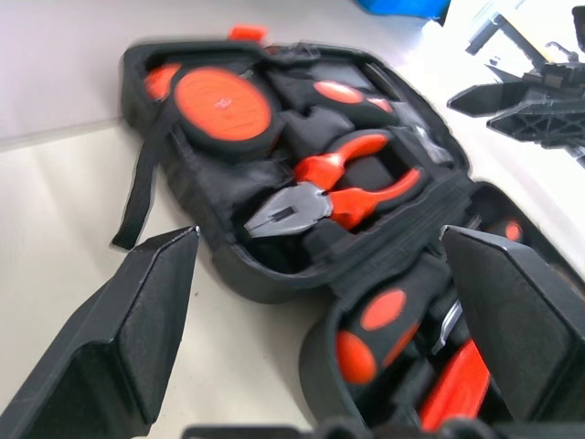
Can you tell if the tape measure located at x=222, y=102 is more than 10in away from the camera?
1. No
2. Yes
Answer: 1.
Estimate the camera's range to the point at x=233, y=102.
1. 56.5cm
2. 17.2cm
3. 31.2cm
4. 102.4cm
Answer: 2.
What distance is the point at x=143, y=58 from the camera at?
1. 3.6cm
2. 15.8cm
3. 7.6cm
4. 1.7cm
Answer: 2.
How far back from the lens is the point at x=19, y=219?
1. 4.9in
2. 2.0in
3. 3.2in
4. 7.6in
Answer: 1.
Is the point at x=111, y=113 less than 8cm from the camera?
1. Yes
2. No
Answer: 2.
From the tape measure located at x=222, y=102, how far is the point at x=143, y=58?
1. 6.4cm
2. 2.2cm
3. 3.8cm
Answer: 3.
